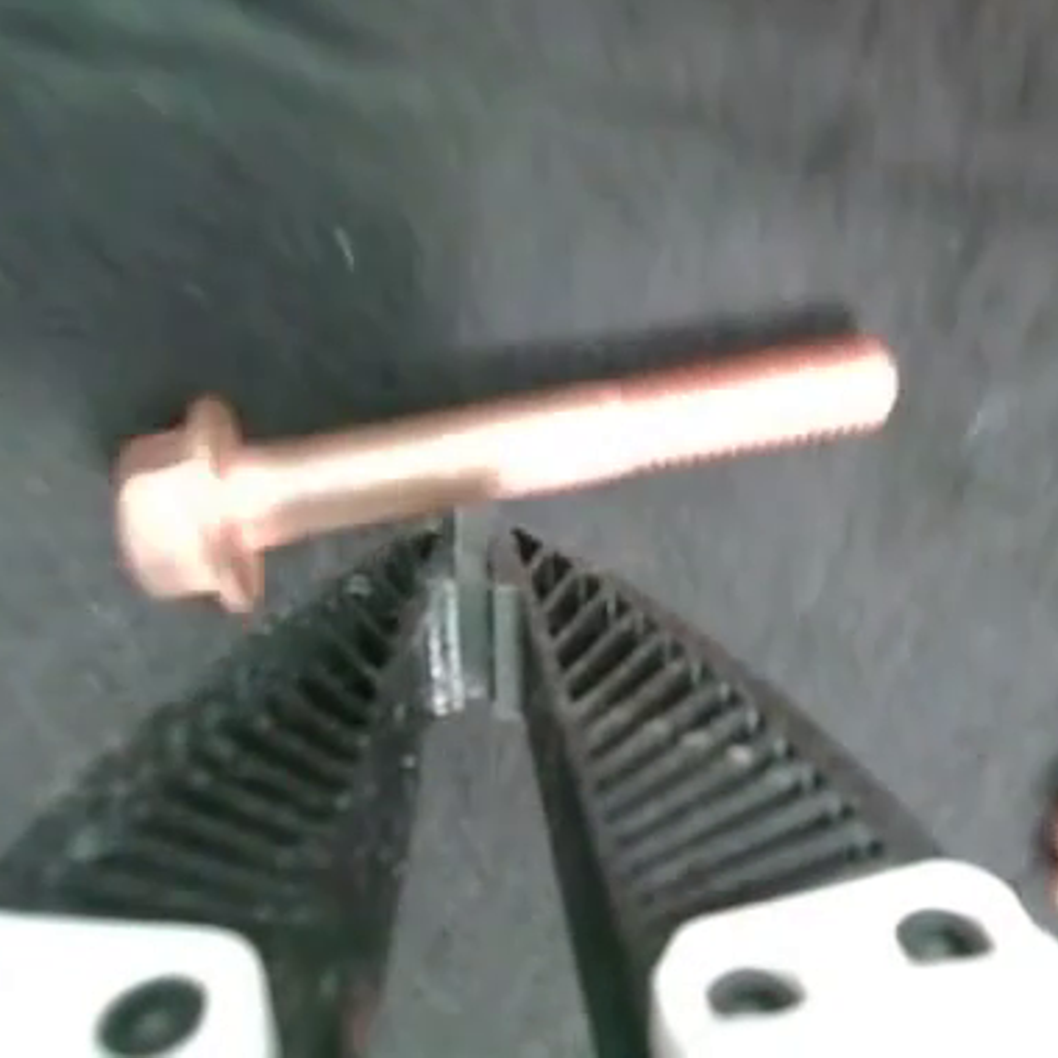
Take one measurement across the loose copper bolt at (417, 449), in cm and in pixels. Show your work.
True span ≈ 7.5 cm
Edges: (116, 535), (786, 345)
Span in the image = √((786 − 116)² + (535 − 345)²) = 696 px
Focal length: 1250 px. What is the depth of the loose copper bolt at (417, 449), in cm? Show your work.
Depth = focal length × true span ÷ span in the image = 1250 × 7.5 ÷ 696 = 13.5 cm
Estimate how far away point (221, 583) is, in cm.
13.7
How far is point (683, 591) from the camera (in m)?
0.153
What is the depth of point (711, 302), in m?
0.139
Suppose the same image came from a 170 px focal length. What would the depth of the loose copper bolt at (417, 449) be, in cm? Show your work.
Depth = focal length × true span ÷ span in the image = 170 × 7.5 ÷ 696 = 1.8 cm
